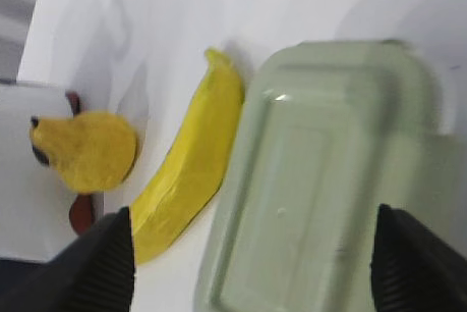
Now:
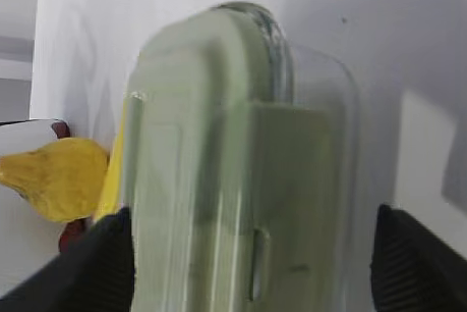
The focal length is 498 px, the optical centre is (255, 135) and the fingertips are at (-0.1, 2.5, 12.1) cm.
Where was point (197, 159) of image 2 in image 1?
[357, 165]
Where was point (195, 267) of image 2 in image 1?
[344, 253]
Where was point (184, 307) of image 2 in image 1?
[325, 282]
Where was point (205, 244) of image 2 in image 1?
[356, 236]
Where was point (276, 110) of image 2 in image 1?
[437, 138]
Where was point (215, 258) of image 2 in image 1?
[364, 248]
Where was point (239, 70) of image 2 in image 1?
[412, 101]
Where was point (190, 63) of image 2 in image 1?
[353, 85]
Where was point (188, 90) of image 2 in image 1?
[349, 106]
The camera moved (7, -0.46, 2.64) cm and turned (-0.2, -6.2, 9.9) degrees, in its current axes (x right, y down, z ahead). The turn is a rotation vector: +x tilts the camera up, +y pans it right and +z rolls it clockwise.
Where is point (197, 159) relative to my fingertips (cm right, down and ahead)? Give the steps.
Same point in image 1: (357, 165)
Lens distortion: small
Corrected for the turn = (357, 165) rotated by (0.2, 6.2, -9.9) degrees = (418, 141)
Shift in x = 418 - 197 = 221 px
Pixels from centre = 418 - 255 = 163 px
Depth = (focal length * move right - pixels from centre * move ahead) / shift = (498 * 7 - 163 * 2.64) / 221 = (3486 - 430.32) / 221 = 3055.68 / 221 = 13.8 cm
Right of the camera = (x - centre x) * depth / focal length = (197 - 255) * 13.8 / 498 = -1.6 cm
Down from the camera = (y - centre y) * depth / focal length = (159 - 135) * 13.8 / 498 = 0.7 cm
Offset = (right, down, depth) - fingertips = (-1.6, 0.7, 13.8) - (-0.1, 2.5, 12.1) = (-1.5, -1.8, 1.7) cm
Between the fingers? no
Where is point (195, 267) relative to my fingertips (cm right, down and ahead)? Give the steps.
Same point in image 1: (344, 253)
Lens distortion: small
Corrected for the turn = (344, 253) rotated by (0.2, 6.2, -9.9) degrees = (420, 232)
Shift in x = 420 - 195 = 225 px
Pixels from centre = 420 - 255 = 165 px
Depth = (focal length * move right - pixels from centre * move ahead) / shift = (498 * 7 - 165 * 2.64) / 225 = (3486 - 435.6) / 225 = 3050.4 / 225 = 13.6 cm
Right of the camera = (x - centre x) * depth / focal length = (195 - 255) * 13.6 / 498 = -1.6 cm
Down from the camera = (y - centre y) * depth / focal length = (267 - 135) * 13.6 / 498 = 3.6 cm
Offset = (right, down, depth) - fingertips = (-1.6, 3.6, 13.6) - (-0.1, 2.5, 12.1) = (-1.5, 1.1, 1.5) cm
Between the fingers? maybe
